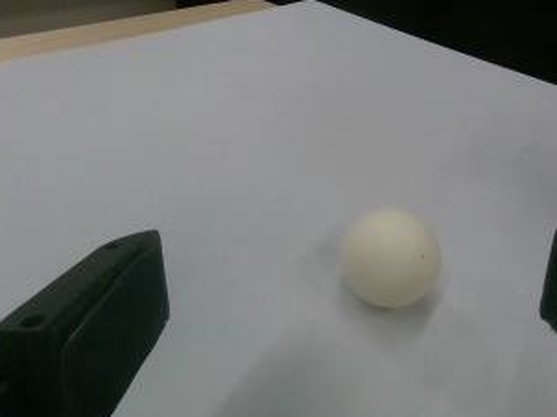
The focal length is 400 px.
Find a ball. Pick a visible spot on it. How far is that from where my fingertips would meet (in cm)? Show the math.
Where the fingertips would meet: at (347, 246), depth ≈ 11.4 cm
Ball: at (390, 255), depth ≈ 14.6 cm
Forward = object depth − fingertip depth = 14.6 − 11.4 = 3.2 cm
Right of the fingertips ≈ 1.8 cm
Down from the fingertips ≈ 0.6 cm
Straight-line distance = √(forward² + right² + down²) = √(3.2² + 1.8² + 0.6²) = 3.7 cm
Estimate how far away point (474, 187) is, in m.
0.244
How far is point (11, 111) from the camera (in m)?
0.240
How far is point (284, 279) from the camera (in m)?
0.174
